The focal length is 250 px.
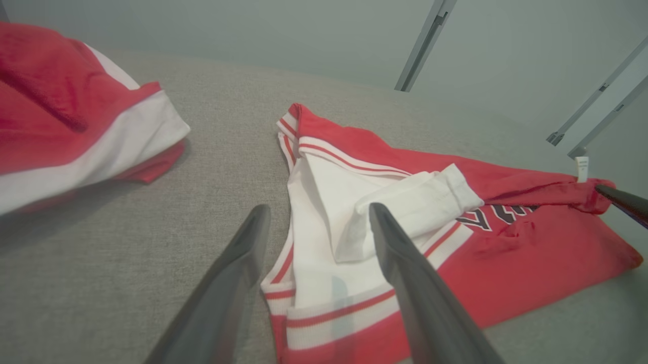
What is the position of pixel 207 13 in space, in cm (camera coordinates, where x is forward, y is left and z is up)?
(52.1, 24.3, 34.3)

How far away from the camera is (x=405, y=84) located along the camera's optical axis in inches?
32.04

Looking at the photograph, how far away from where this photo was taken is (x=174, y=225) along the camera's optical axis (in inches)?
5.87

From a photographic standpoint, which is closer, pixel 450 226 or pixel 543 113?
pixel 450 226

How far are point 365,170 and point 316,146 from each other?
0.145 ft

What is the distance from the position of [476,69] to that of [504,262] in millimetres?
856

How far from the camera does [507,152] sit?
1.265 ft

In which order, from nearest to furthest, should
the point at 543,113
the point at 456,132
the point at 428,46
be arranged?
1. the point at 456,132
2. the point at 428,46
3. the point at 543,113

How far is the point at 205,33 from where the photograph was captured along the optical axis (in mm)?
544

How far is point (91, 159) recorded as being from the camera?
5.09 inches

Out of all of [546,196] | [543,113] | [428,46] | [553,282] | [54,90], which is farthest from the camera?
[543,113]

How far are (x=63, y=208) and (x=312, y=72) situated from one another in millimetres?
638

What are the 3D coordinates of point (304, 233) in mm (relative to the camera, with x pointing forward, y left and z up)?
(155, 11, -36)

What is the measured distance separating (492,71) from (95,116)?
3.486 feet

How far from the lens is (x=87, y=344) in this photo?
10.3 centimetres

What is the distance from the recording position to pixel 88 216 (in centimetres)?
13.8

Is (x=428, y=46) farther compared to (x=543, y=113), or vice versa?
(x=543, y=113)

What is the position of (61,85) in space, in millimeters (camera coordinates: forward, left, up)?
(144, 160, 55)

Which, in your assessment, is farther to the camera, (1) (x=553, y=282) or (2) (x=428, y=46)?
(2) (x=428, y=46)

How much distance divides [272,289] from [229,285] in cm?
7.5

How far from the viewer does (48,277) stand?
114 millimetres

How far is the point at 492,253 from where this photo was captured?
0.19 m

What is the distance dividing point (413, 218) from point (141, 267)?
16.6 cm
